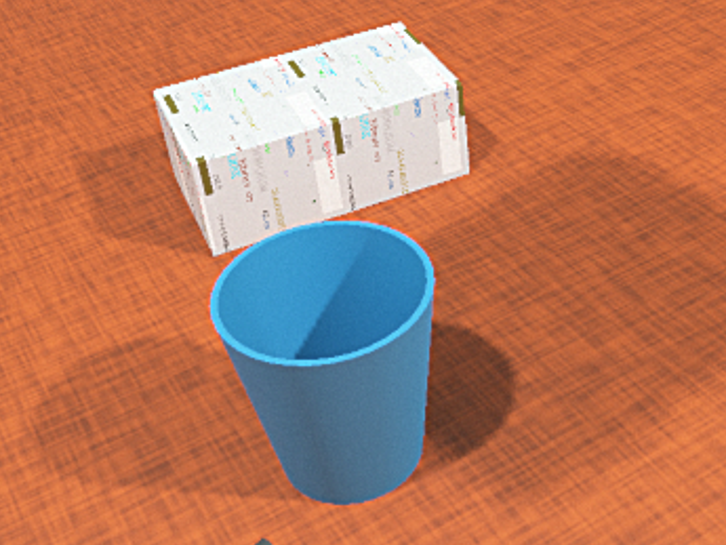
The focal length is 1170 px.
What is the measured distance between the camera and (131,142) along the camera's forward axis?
2.554 ft

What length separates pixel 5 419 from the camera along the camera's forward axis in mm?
587

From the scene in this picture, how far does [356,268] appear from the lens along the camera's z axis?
0.524 metres

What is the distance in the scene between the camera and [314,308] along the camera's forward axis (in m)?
0.535

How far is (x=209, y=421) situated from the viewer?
0.568 metres

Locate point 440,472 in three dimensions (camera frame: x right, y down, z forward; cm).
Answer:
(3.5, 8.8, 52.3)

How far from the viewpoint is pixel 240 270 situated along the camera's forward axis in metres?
0.504

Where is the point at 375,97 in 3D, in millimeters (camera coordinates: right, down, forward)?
(7, -99, 661)

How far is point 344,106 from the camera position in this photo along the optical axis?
65.8 cm

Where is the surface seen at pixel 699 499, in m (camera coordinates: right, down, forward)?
(0.143, 0.096, 0.492)

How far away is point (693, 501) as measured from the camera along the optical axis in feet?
1.612

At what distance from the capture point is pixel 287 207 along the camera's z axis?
0.667 metres
